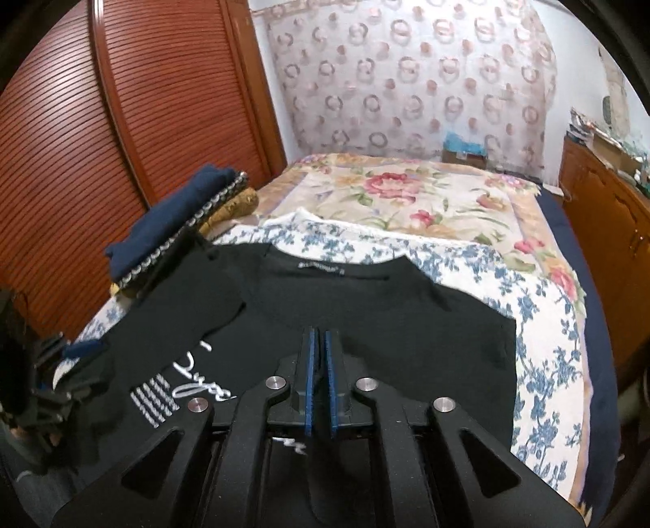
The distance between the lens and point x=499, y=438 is 116 mm.
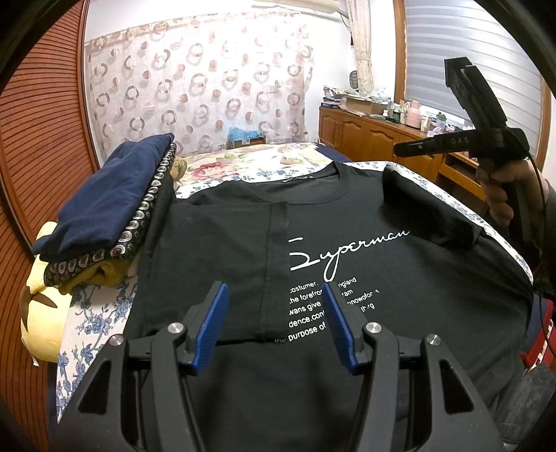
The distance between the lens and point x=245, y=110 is 1841 mm.
